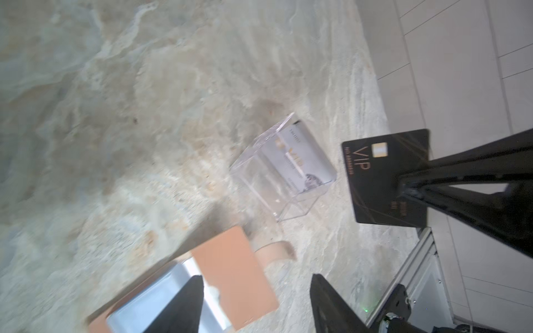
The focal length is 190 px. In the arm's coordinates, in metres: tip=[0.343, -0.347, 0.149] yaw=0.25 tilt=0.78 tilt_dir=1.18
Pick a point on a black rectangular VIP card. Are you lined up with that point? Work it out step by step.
Black rectangular VIP card: at (386, 176)
Spot straight below the gripper: (197, 237)
Gap right in the picture ≈ 0.123 m
Gap up in the picture ≈ 0.056 m
Picture right, in the arm's axes = (cos(yaw), sin(yaw)) = (cos(0.25), sin(0.25)) = (0.969, 0.247)
Picture up, in the arm's axes = (-sin(yaw), cos(yaw)) = (-0.247, 0.969)
Move = gap right × picture right + gap up × picture up = 0.123 × (0.969, 0.247) + 0.056 × (-0.247, 0.969) = (0.105, 0.085) m
Target = tip + move = (0.343, -0.347) + (0.105, 0.085) = (0.448, -0.262) m
Distance to move = √(0.105² + 0.085²) = 0.135 m
Lined up (within 0.02 m)? 0.135 ≥ 0.02, so no
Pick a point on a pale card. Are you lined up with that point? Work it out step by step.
Pale card: at (299, 161)
Spot straight below the gripper: (197, 237)
Gap right in the picture ≈ 0.120 m
Gap up in the picture ≈ 0.086 m
Picture right, in the arm's axes = (cos(yaw), sin(yaw)) = (cos(0.25), sin(0.25)) = (0.969, 0.247)
Picture up, in the arm's axes = (-sin(yaw), cos(yaw)) = (-0.247, 0.969)
Move = gap right × picture right + gap up × picture up = 0.120 × (0.969, 0.247) + 0.086 × (-0.247, 0.969) = (0.095, 0.113) m
Target = tip + move = (0.343, -0.347) + (0.095, 0.113) = (0.438, -0.234) m
Distance to move = √(0.095² + 0.113²) = 0.148 m
Lined up (within 0.02 m)? 0.148 ≥ 0.02, so no
